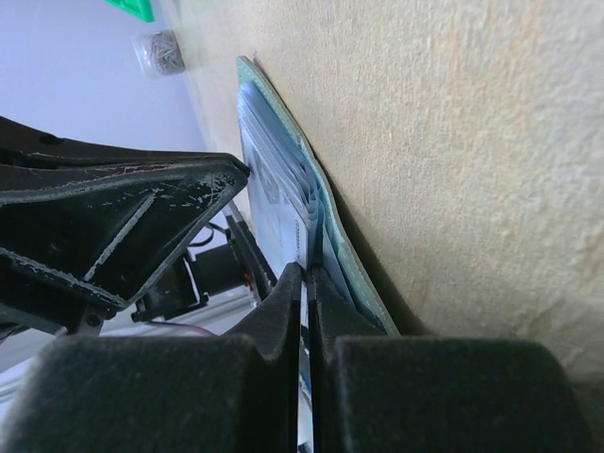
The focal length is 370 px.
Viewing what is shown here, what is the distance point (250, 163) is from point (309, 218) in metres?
0.055

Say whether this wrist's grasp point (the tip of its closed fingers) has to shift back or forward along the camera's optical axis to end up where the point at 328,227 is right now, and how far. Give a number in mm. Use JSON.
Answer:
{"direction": "back", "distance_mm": 35}

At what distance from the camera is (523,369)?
3.2 cm

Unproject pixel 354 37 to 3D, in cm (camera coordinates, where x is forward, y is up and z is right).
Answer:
(7.6, 4.0, 1.0)

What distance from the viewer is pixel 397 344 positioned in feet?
0.112

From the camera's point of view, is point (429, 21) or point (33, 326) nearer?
point (429, 21)

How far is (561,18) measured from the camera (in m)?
0.038

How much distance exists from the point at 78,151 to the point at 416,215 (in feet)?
0.458

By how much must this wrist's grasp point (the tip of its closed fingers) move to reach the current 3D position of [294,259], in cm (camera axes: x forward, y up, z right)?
(-0.5, 0.5, -0.4)

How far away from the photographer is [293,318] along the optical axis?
91 millimetres

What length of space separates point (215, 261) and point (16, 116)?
0.429m

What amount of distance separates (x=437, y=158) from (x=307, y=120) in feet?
0.211

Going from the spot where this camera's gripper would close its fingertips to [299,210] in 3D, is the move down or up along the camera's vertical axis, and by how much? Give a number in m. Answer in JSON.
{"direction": "up", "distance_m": 0.023}

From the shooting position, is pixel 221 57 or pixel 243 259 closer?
pixel 221 57

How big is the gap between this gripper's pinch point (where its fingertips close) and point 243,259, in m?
0.349

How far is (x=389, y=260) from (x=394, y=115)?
0.039 metres

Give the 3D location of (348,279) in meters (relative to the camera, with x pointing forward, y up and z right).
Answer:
(0.109, -0.014, 0.012)

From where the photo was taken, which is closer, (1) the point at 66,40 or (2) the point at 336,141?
(2) the point at 336,141

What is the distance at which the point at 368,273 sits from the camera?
114 millimetres

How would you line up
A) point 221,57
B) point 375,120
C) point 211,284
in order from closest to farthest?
point 375,120 → point 221,57 → point 211,284

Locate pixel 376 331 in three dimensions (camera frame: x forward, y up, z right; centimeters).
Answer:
(8.0, -2.2, 1.5)

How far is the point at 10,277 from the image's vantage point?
0.149 metres

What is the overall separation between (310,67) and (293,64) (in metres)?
0.014

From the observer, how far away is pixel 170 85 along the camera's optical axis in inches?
25.54

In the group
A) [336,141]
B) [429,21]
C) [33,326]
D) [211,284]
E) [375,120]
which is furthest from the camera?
[211,284]

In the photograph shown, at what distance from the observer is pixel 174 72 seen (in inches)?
20.76

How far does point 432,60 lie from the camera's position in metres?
0.057
